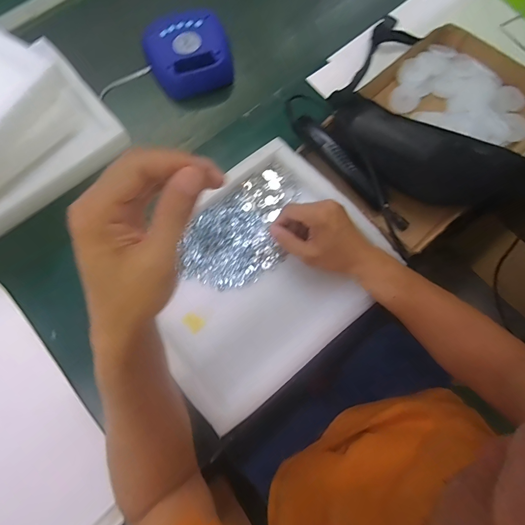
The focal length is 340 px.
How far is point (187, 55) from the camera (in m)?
0.638
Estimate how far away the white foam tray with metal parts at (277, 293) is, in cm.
50.4
